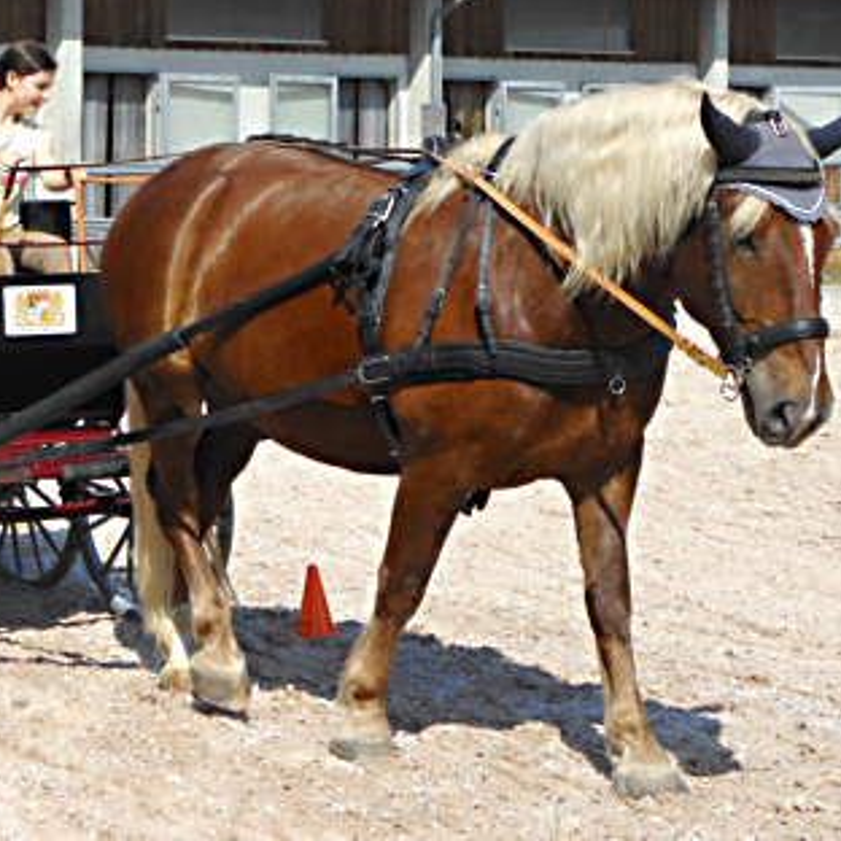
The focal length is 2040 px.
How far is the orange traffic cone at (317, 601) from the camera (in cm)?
700.0
